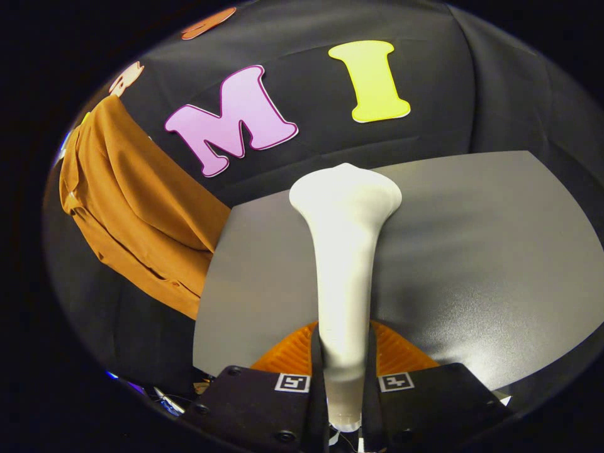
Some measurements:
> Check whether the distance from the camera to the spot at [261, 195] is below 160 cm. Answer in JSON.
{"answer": true}
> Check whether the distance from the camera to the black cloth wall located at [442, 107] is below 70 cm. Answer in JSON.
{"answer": true}
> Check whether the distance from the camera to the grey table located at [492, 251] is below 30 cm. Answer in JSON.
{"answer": true}
